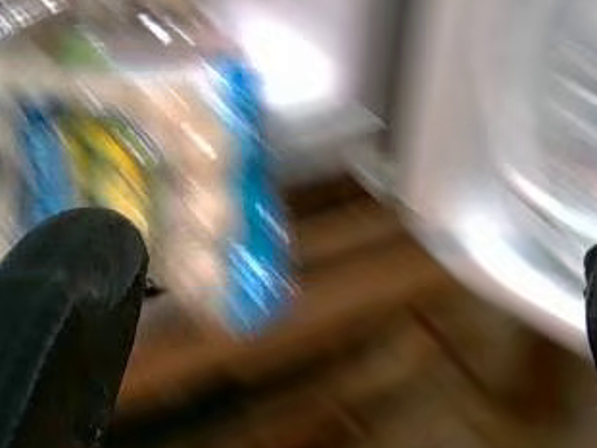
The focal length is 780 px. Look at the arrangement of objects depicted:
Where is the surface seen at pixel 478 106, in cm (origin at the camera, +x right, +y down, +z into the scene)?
(4.6, -3.0, 19.7)

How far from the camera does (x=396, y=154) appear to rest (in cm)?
32.1

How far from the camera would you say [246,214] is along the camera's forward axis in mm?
279

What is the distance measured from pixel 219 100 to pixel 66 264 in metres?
0.223

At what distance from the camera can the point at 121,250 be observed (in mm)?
91

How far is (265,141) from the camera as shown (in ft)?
0.970

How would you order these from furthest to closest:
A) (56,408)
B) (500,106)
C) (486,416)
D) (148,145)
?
(486,416) → (148,145) → (500,106) → (56,408)

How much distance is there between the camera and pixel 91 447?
0.083m

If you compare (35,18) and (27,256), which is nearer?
(27,256)

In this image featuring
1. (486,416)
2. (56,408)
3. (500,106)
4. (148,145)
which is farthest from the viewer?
(486,416)

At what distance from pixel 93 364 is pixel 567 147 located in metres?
0.141

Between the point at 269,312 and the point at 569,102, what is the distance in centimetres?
13.3

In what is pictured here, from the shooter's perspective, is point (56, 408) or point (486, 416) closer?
point (56, 408)

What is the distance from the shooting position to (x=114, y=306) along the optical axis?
8.5 centimetres

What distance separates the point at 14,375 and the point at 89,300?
14 millimetres

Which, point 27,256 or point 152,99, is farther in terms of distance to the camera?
point 152,99

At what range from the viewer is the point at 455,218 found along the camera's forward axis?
0.215 metres

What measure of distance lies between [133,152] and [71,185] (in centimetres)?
2.4

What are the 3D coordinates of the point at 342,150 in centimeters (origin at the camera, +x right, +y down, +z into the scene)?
(2.0, -3.3, 34.6)

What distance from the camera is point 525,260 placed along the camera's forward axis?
20.5 cm

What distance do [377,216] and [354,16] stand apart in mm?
86

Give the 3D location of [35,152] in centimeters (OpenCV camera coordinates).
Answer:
(-8.7, -2.4, 25.7)

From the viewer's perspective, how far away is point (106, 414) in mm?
90
